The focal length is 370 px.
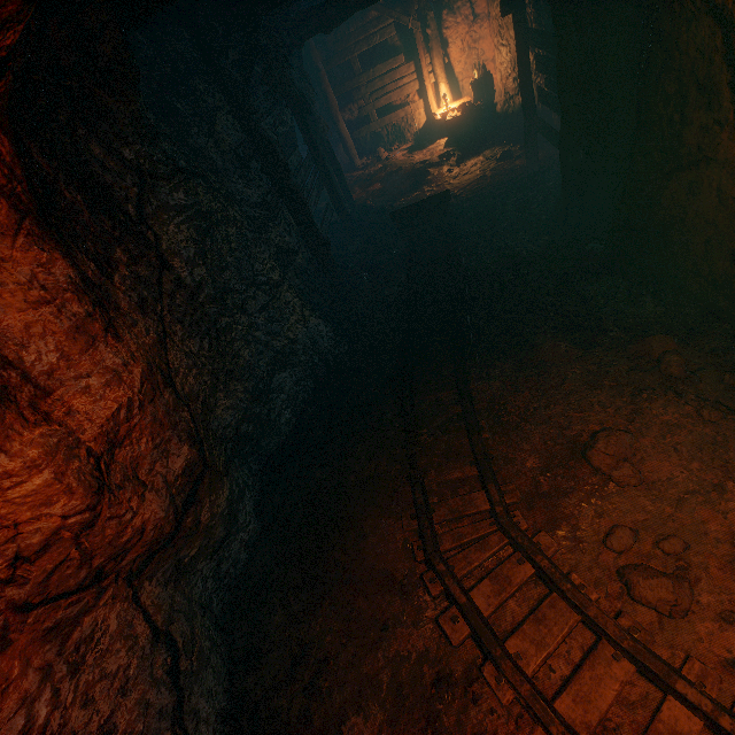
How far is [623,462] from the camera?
10.6 feet

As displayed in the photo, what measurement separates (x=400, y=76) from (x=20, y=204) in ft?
41.8

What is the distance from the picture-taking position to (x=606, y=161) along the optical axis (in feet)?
16.9

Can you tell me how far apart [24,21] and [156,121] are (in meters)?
2.96

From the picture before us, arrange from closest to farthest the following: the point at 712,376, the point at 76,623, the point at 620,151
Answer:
1. the point at 76,623
2. the point at 712,376
3. the point at 620,151

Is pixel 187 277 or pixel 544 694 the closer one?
pixel 544 694

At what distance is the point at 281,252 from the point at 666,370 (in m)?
5.55

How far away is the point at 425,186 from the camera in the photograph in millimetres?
9781

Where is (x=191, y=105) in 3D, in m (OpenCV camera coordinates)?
(-2.37, -3.53, 4.95)

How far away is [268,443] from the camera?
5145 mm

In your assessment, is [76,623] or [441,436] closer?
[76,623]

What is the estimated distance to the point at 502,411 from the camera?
4.23 metres

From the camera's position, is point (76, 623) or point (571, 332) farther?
point (571, 332)

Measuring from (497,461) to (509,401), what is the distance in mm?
822

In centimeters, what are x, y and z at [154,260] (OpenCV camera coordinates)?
(-210, -106, 362)

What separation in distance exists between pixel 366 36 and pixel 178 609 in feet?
47.6

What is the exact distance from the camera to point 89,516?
2.30 m

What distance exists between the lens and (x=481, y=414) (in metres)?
4.30

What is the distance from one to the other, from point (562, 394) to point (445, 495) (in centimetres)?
169

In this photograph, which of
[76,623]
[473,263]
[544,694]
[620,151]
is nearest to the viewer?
[76,623]

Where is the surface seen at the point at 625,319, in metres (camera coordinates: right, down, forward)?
(3.12, -0.58, 4.45)

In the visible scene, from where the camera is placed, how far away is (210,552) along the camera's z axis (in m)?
3.85

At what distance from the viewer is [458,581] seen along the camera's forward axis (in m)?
3.18
